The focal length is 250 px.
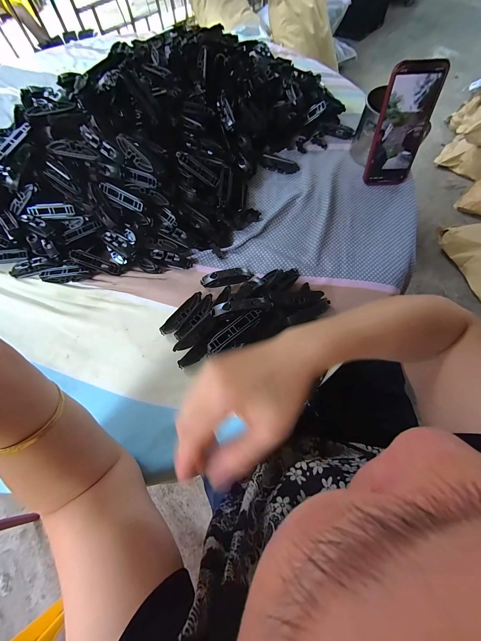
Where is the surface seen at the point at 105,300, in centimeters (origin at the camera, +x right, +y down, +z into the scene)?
(-21.1, -3.1, 39.5)

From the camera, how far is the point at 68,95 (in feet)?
1.344

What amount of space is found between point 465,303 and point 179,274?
1474 millimetres

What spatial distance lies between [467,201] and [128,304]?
187.6 cm

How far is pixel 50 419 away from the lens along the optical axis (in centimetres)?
18.6

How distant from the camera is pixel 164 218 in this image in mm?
415

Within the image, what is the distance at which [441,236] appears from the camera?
4.253ft

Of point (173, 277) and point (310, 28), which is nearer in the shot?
point (173, 277)

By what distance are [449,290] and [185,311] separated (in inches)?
57.49

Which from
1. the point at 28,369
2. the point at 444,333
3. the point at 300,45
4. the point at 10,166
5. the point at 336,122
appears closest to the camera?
the point at 28,369

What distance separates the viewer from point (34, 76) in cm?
69.2

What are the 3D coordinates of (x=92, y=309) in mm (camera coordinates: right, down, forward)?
(-229, -17, 391)

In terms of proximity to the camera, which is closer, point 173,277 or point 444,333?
point 444,333

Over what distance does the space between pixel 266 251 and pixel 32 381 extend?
346mm

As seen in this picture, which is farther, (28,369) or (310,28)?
(310,28)

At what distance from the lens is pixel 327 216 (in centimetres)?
43.4

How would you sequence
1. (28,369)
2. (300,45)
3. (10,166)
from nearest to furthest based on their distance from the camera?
(28,369)
(10,166)
(300,45)

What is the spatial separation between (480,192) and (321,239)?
1559mm

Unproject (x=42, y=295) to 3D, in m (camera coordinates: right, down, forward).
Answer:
(-0.319, -0.040, 0.404)

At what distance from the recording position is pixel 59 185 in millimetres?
389

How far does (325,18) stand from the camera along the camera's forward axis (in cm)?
156.7

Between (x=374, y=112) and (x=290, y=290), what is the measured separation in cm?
34.0

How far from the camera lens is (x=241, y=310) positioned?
1.064ft
